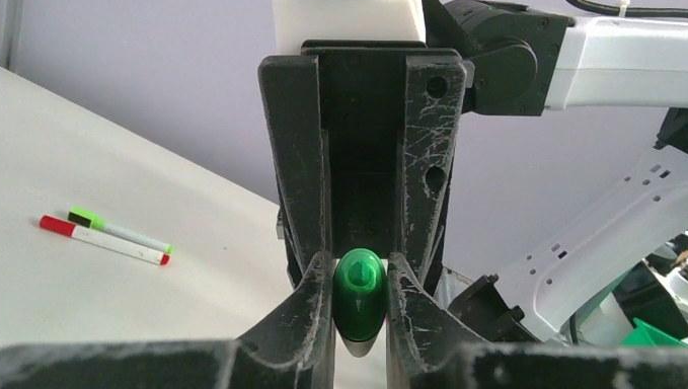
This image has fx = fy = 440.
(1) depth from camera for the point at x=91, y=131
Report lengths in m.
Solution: Close to 0.631 m.
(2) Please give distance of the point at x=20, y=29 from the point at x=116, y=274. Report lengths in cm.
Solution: Approximately 50.9 cm.
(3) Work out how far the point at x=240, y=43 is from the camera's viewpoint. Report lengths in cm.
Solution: Roughly 66.4 cm.
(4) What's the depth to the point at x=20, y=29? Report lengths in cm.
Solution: It's roughly 70.3 cm from the lens.
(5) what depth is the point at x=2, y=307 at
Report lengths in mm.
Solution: 352 mm or so.
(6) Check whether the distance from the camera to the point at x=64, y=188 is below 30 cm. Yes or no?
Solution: no
